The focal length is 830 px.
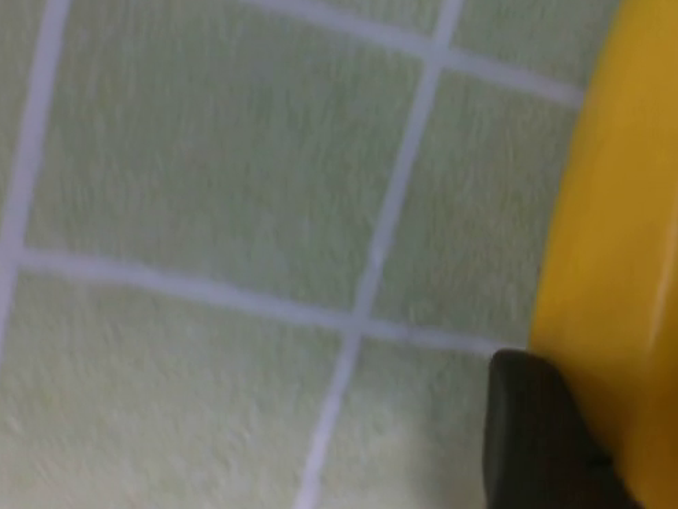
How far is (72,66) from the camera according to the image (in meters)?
0.10

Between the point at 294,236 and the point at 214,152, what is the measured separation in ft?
0.05

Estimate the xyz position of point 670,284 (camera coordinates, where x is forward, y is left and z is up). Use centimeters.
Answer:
(9.5, -3.8, -0.3)

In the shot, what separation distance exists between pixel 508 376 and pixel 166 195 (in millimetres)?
50

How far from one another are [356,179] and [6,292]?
0.05 metres

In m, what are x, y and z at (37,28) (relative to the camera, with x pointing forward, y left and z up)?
(0.101, 0.036, 0.027)

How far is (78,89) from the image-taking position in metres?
0.10

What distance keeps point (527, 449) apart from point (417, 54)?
0.05 metres

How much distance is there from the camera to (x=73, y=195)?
4.19 inches

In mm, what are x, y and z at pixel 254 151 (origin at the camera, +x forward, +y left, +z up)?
(109, 11, 14)

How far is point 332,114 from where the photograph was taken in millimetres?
110

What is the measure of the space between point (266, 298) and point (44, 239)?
30 millimetres

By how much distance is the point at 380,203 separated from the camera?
0.377 feet

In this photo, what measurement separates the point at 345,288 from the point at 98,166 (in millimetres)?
37

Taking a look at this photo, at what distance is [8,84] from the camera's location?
102 mm

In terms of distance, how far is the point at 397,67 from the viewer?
11.0cm

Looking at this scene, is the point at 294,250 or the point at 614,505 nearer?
the point at 614,505

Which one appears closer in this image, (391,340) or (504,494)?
(504,494)

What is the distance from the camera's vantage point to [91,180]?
106 mm

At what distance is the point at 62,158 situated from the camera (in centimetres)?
10.5
